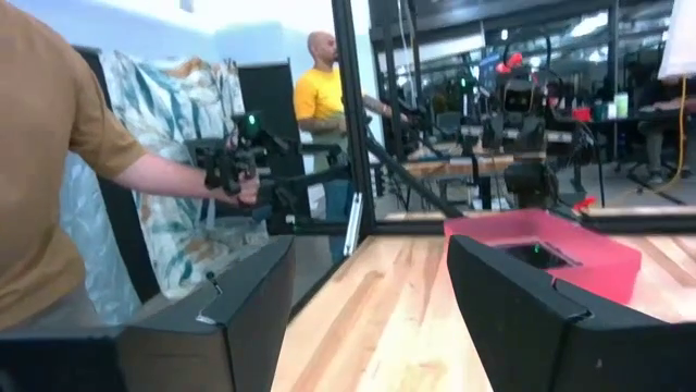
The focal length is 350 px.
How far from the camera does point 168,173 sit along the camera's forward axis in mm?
724

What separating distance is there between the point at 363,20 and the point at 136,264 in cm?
337.3

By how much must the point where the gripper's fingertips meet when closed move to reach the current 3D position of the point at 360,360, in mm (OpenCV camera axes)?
(6, 179, 306)

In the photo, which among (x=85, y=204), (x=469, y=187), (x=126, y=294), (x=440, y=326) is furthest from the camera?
(x=126, y=294)

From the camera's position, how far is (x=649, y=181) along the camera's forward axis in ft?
11.808

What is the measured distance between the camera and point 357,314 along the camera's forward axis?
519mm

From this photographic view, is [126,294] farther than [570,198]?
Yes

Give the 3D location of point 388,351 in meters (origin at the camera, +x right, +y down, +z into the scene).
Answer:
(0.052, 0.191, 0.427)

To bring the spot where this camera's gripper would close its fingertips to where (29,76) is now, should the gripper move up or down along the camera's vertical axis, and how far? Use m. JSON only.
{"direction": "up", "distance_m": 0.188}

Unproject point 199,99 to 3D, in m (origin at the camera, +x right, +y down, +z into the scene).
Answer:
(-1.219, -0.778, 2.929)

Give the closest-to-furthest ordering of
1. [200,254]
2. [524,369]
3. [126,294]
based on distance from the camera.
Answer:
1. [524,369]
2. [126,294]
3. [200,254]

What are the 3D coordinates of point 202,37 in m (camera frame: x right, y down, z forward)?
(-1.298, -1.408, 3.181)

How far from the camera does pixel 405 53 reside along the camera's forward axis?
403.5cm

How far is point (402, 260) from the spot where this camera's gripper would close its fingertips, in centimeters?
59.5

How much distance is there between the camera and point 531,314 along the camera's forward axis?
6.8cm

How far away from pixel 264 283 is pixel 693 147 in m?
4.848

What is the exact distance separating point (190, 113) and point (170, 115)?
0.605 ft

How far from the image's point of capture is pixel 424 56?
396.7cm

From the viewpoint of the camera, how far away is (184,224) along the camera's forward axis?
2.879 metres

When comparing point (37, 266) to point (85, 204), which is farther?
point (85, 204)

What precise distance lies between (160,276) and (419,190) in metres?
2.539

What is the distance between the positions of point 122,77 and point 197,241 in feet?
4.450

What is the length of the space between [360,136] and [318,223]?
0.934ft

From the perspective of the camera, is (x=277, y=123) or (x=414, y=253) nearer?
(x=414, y=253)

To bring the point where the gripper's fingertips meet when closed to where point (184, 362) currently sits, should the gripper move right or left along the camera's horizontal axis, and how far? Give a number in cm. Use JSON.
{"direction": "left", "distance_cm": 3.1}

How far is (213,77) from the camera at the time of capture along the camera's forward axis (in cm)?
305.9

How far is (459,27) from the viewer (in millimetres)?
3841
